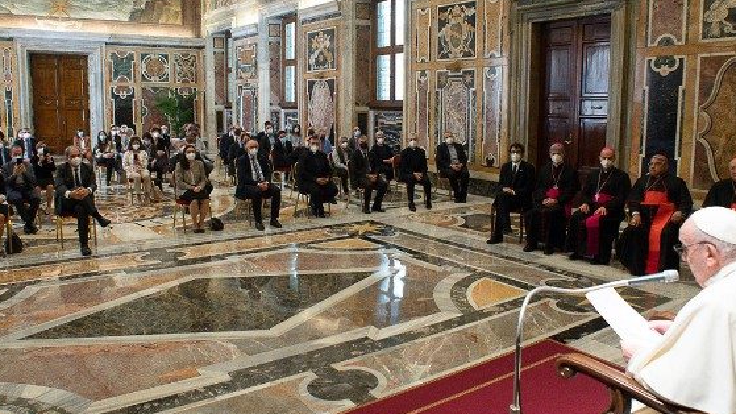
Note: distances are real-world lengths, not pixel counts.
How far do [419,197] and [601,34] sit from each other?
4232 mm

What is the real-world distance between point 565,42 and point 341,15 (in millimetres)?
5972

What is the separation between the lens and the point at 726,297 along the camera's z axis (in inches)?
82.8

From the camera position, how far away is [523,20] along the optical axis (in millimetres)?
10262

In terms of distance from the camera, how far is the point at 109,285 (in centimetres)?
619

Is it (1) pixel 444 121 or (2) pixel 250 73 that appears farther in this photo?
(2) pixel 250 73

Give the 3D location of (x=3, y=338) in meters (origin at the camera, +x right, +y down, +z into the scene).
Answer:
(-2.88, 1.03, 4.77)

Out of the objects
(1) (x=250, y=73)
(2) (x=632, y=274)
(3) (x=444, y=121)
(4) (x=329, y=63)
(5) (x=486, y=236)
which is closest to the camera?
(2) (x=632, y=274)

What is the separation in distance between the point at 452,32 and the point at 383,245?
5401mm

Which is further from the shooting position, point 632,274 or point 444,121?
point 444,121

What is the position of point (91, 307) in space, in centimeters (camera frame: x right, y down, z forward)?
(-251, 91, 552)

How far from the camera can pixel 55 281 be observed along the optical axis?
20.7 feet

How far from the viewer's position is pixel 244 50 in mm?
19271

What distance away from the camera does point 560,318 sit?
5311 mm

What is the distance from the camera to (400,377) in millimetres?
4147

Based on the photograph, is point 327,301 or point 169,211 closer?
point 327,301

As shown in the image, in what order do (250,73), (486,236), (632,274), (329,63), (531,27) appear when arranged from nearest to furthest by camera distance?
(632,274)
(486,236)
(531,27)
(329,63)
(250,73)

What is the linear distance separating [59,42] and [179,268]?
1477 cm

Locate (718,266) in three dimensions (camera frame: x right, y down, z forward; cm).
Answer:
(124, 21, 228)

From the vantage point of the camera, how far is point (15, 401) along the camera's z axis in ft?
12.3

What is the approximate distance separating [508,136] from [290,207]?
13.1 feet

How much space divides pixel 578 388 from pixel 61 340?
375 centimetres

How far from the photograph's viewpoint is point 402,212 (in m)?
10.2
